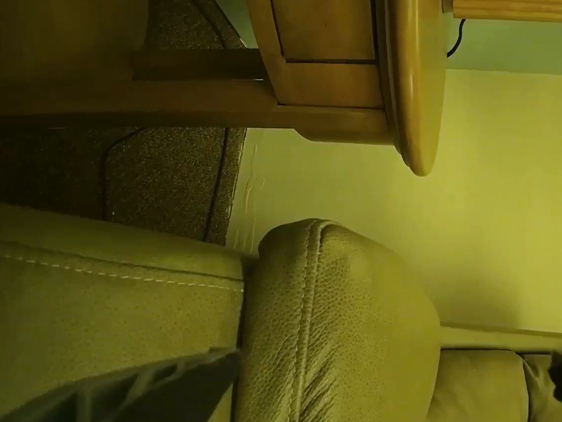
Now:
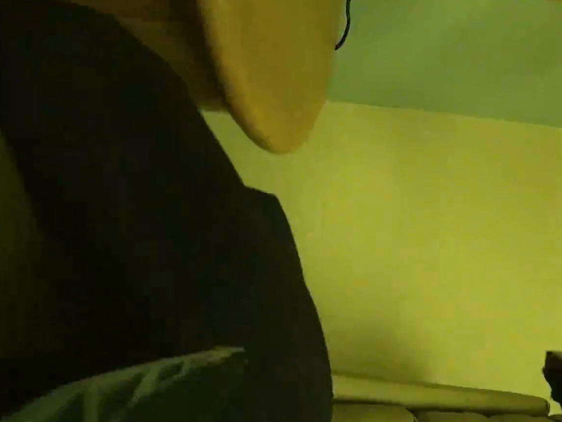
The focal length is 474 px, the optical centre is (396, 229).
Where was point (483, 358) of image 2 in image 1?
out of view
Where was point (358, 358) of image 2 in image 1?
[457, 303]
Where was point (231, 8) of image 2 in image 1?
[420, 106]
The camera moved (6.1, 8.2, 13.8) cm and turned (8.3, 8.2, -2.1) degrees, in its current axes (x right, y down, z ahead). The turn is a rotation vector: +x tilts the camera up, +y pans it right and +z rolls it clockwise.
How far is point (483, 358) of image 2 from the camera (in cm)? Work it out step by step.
Same point in image 1: out of view, so can't triangulate
Depth ≈ 110.6 cm
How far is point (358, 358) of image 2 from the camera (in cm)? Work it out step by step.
Same point in image 1: (457, 303)
Lens distortion: small
With the camera's turn undone = (457, 303) rotated by (-8.3, -8.2, 2.1) degrees = (386, 376)
Disparity in x = 386 − 358 = 28 px
Pixels from centre = 386 − 396 = -10 px
Depth = (focal length × move right − pixels from centre × move ahead) ÷ disparity = (474 × 6.1 − (-10) × 13.8) ÷ 28 = (2891.4 − (-138)) ÷ 28 = 3029.4 ÷ 28 = 108.2 cm
